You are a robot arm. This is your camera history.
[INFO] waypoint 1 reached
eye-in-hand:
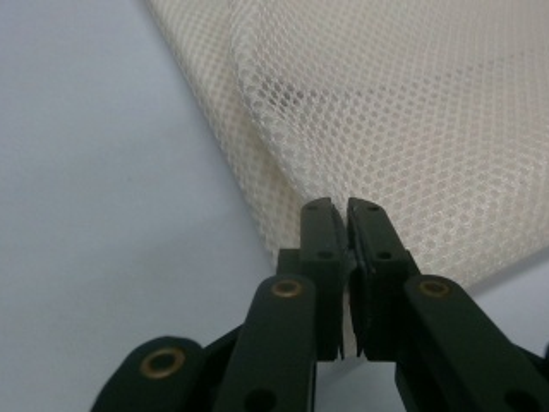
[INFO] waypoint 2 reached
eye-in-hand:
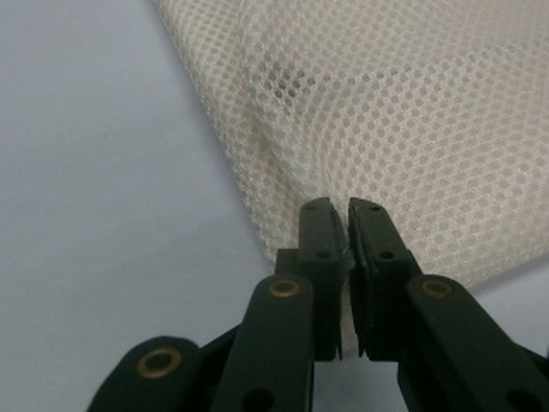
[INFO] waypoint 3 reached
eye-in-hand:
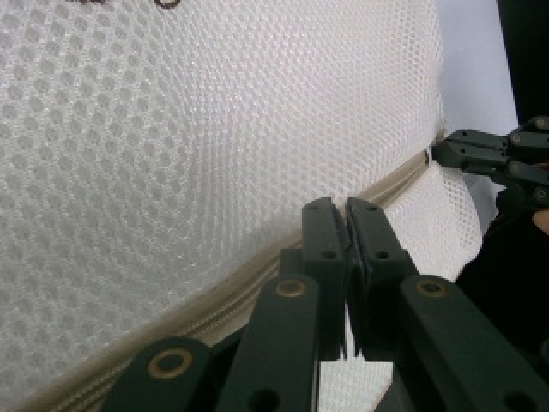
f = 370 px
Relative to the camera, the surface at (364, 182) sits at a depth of 17.0 cm.
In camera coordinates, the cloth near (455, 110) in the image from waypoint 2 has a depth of 13.7 cm.
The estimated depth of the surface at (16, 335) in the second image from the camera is 11.2 cm.
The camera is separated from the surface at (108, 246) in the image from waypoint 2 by 12.4 cm.
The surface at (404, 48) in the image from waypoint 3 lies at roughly 19.7 cm from the camera.
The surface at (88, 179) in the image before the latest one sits 13.3 cm from the camera.
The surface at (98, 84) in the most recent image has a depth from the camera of 9.4 cm.
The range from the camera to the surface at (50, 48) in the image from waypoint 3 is 8.8 cm.
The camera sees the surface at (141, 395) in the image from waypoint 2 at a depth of 5.2 cm.
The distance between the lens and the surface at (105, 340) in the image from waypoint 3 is 9.0 cm.
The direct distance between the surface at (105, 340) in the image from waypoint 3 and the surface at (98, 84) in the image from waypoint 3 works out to 6.1 cm.
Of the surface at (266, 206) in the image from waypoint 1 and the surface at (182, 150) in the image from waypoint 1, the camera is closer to the surface at (266, 206) in the image from waypoint 1.
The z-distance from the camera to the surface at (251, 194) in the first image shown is 12.5 cm.
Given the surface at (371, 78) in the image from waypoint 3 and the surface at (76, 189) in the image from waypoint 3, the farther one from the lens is the surface at (371, 78) in the image from waypoint 3.
